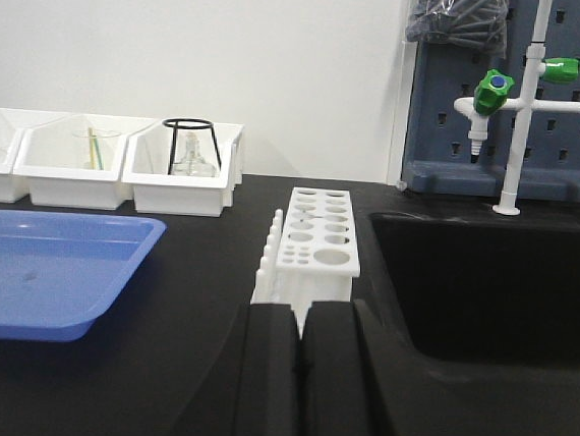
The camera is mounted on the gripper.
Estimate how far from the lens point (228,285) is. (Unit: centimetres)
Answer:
56.9
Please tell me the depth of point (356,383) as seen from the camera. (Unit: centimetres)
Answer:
9.1
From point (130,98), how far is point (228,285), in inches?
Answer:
22.9
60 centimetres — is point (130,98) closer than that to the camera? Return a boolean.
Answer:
False
